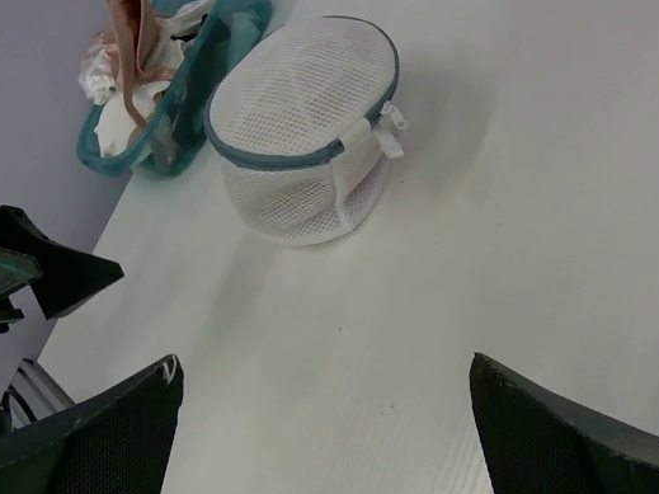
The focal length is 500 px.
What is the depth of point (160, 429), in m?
0.128
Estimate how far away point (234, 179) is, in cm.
38.5
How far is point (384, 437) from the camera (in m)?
0.345
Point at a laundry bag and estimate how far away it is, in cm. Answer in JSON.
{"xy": [302, 117], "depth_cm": 34.0}
